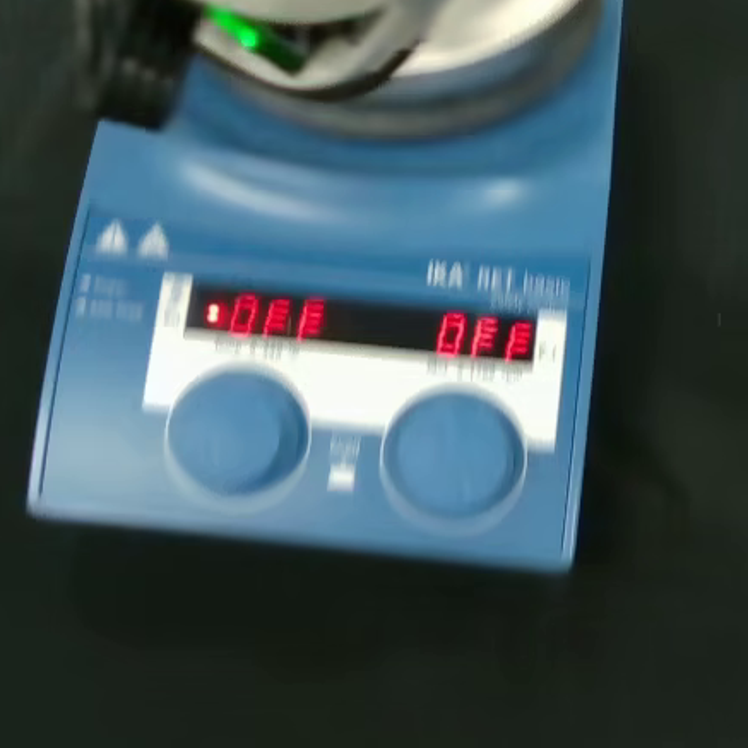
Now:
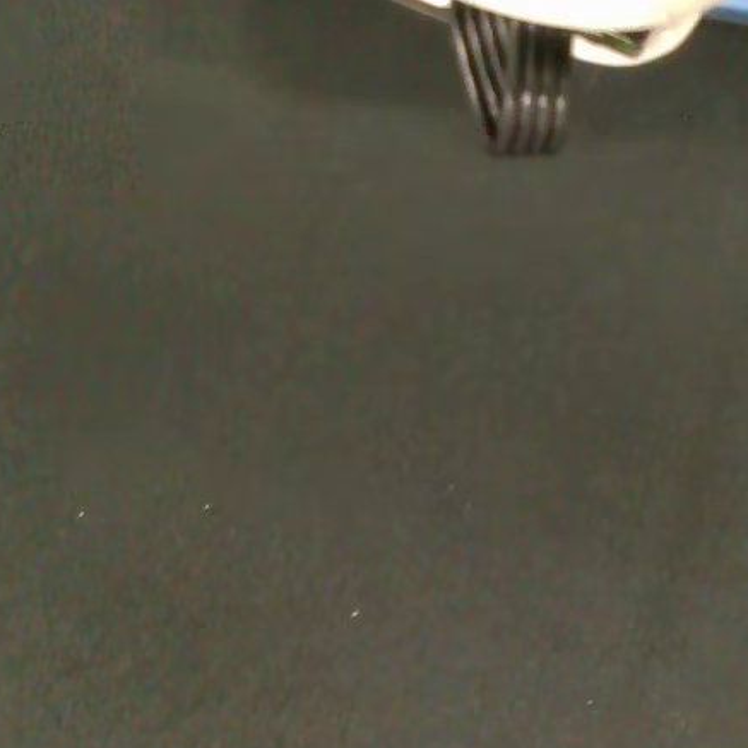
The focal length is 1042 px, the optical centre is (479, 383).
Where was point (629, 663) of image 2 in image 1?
out of view
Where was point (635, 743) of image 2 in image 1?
out of view
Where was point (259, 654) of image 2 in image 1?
out of view
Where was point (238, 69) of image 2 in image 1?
[39, 619]
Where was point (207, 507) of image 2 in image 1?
out of view
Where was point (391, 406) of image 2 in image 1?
out of view
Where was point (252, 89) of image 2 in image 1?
[50, 637]
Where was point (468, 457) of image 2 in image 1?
out of view
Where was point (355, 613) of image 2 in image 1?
out of view
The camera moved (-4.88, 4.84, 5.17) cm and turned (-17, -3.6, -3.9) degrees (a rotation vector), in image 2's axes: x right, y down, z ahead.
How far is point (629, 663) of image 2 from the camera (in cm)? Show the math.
Match in image 1: out of view, so can't triangulate
Depth by eye ≈ 24.8 cm
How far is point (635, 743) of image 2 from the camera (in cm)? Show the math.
Match in image 1: out of view, so can't triangulate
Depth by eye ≈ 24.5 cm
